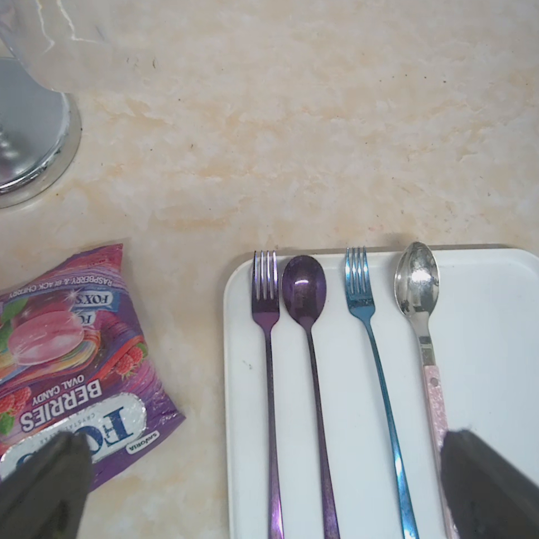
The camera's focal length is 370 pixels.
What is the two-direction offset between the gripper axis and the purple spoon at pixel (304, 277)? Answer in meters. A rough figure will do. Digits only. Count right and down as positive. 0.04, 0.09
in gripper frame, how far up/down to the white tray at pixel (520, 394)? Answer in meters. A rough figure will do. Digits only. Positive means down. 0.17
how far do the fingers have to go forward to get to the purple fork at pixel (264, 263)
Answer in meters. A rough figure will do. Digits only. 0.21
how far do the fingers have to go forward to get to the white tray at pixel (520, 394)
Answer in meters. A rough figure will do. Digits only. 0.15
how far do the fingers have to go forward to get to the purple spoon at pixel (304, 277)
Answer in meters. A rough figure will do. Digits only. 0.20
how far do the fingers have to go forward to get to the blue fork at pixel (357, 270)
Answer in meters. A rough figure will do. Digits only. 0.21
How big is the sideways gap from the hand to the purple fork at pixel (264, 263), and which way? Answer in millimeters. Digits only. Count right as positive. 12
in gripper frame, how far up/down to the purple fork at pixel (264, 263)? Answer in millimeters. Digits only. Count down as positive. 81
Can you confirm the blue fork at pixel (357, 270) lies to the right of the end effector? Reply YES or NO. YES
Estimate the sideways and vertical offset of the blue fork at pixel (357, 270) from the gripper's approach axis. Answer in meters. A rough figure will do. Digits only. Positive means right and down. 0.09, 0.09
